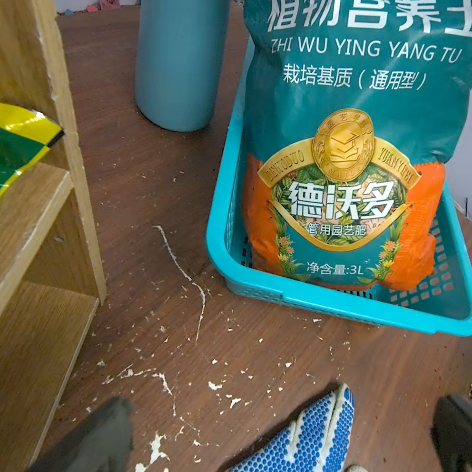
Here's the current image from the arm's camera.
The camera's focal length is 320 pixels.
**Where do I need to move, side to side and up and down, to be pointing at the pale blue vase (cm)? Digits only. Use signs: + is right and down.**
[-10.0, -9.5]

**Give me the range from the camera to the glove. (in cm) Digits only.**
26.7

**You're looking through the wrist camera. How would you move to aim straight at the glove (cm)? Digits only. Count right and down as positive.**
[+2.0, +19.1]

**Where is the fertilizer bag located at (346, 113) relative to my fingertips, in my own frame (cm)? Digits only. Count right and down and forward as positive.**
[+5.2, -5.2, +18.9]

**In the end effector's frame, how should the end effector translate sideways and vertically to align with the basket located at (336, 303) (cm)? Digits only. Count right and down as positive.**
[+4.6, +7.3]

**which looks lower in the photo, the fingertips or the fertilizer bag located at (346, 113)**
the fingertips

